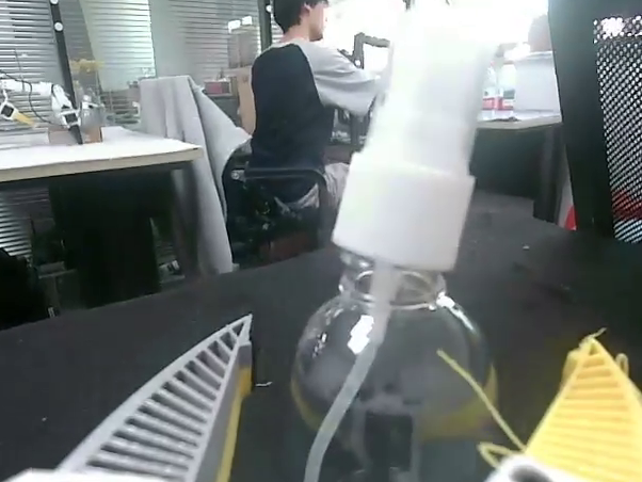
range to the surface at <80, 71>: 1963 millimeters
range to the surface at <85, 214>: 1300 millimeters
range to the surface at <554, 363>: 252 millimeters
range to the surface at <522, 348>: 266 millimeters
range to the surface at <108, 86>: 2138 millimeters
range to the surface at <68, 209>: 1285 millimeters
